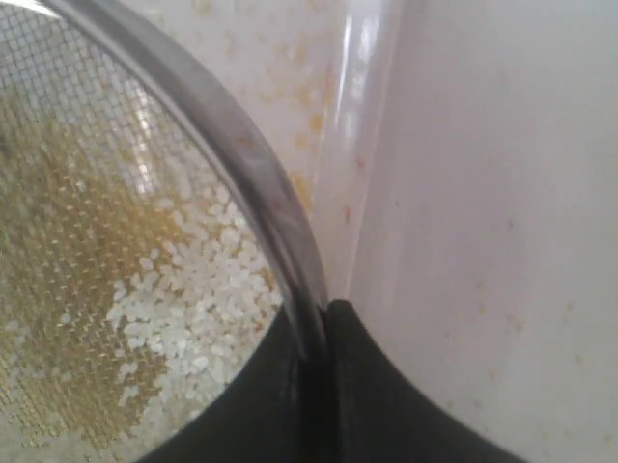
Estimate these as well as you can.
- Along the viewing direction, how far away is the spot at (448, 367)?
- Around 17.3 cm
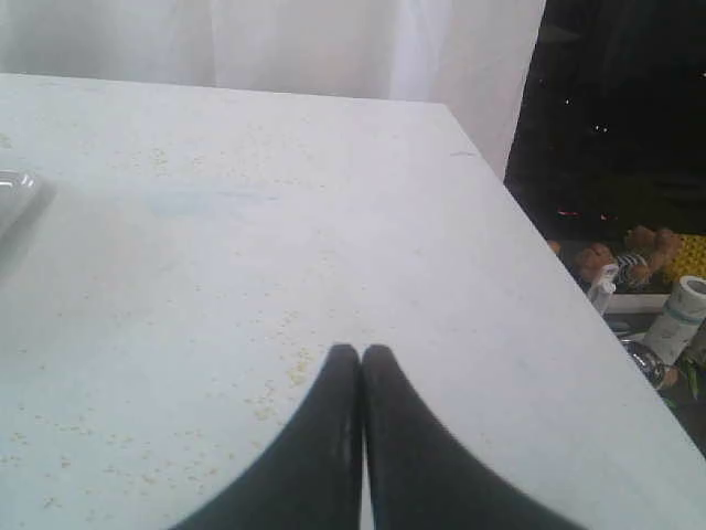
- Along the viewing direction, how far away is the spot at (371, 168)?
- Around 56.1 cm
